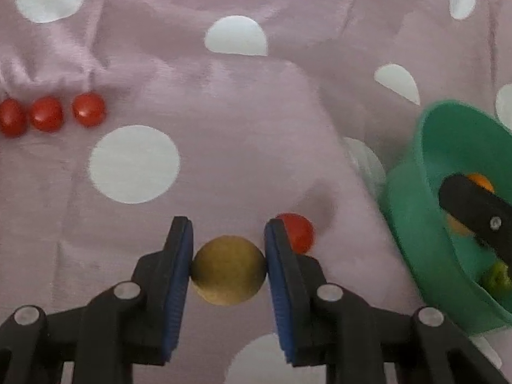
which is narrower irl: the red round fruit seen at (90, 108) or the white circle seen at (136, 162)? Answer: red round fruit
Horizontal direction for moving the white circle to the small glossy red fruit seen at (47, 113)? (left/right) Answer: left
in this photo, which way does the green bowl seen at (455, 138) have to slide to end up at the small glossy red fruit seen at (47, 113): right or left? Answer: left
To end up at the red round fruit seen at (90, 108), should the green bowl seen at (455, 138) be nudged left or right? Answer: left
